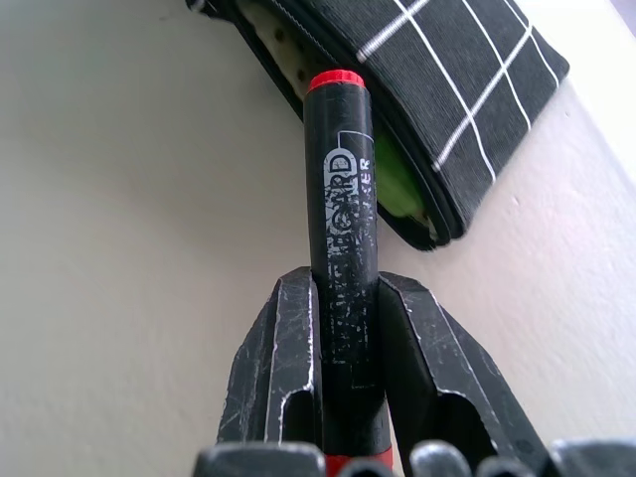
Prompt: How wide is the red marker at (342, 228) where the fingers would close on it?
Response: Probably around 0.6 inches.

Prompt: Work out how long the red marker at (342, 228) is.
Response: Estimated 3.5 inches.

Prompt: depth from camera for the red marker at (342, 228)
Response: 3.5 inches or so.

